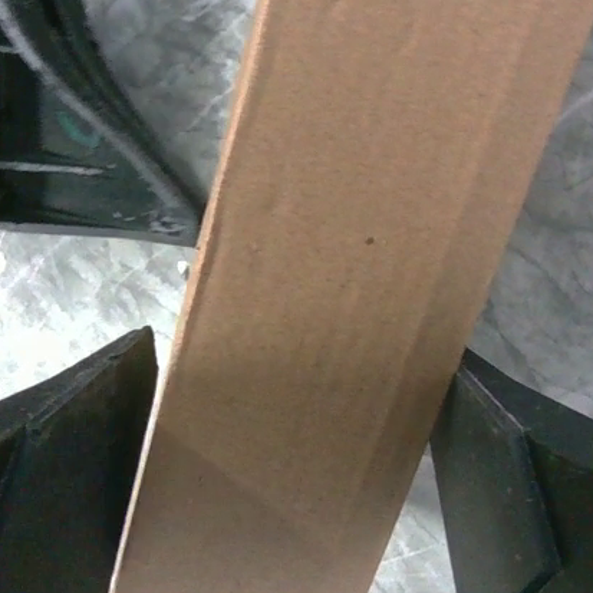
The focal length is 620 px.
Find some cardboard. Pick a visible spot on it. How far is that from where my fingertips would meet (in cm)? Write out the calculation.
Where the fingertips would meet: at (288, 345), depth ≈ 14.9 cm
Cardboard: at (421, 22), depth ≈ 9.6 cm
Forward = object depth − fingertip depth = 9.6 − 14.9 = -5.3 cm
Right of the fingertips ≈ 2.2 cm
Down from the fingertips ≈ -5.6 cm
Distance = √(forward² + right² + down²) = √((-5.3)² + 2.2² + (-5.6)²) = 8.0 cm
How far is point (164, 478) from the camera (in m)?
0.12
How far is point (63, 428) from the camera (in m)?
0.10
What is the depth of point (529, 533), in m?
0.08
